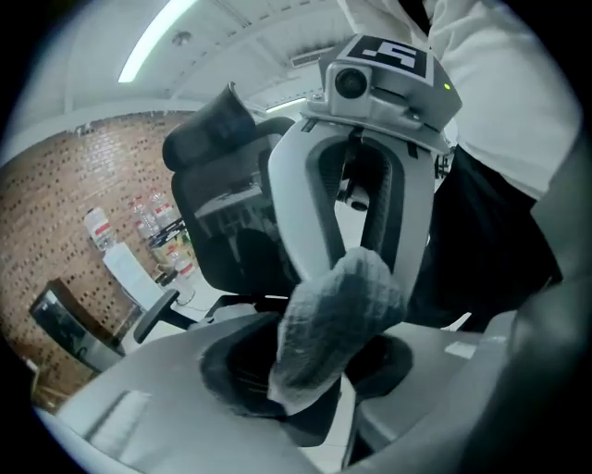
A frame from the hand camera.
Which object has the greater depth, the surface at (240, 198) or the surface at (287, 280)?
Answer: the surface at (287, 280)
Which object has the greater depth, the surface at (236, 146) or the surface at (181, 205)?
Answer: the surface at (181, 205)
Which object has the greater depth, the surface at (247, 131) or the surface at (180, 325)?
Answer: the surface at (180, 325)
